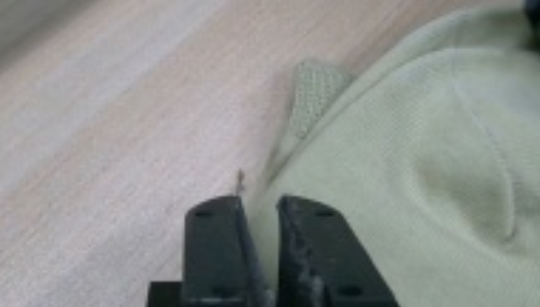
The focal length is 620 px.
The pale green knitted cloth at column 518, row 234 is less than 0.05 metres from camera, true? Yes or no?
No.
Point column 248, row 86 is less than 0.26 metres from camera, true? Yes or no?
Yes.
Point column 501, row 163 is less than 0.054 metres from camera, true? Yes or no?
No.
Point column 535, row 291 is less than 0.25 metres from camera, true? Yes or no?
Yes.
Point column 248, row 44 is less than 0.08 metres from camera, true? Yes or no?
No.
